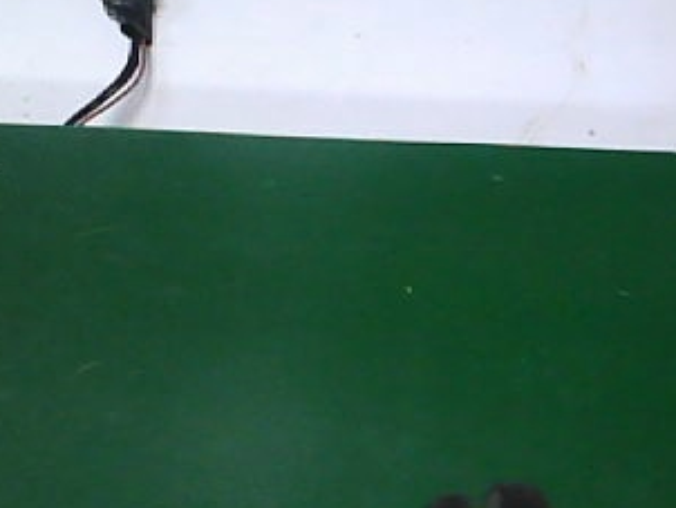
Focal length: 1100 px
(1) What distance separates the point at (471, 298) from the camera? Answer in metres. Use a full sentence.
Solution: Relative to the camera, the point at (471, 298) sits at a depth of 0.320 m.
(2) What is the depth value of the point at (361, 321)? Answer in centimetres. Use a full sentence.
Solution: Along the camera's viewing axis, the point at (361, 321) is 32.1 cm out.
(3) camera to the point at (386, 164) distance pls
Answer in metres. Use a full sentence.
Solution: The range from the camera to the point at (386, 164) is 0.347 m.
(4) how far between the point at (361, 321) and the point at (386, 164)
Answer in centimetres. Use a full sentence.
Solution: Going straight from the point at (361, 321) to the point at (386, 164) covers 5.5 cm.
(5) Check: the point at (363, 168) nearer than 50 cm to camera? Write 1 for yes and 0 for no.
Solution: 1
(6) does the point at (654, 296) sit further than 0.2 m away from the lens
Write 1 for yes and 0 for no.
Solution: 1
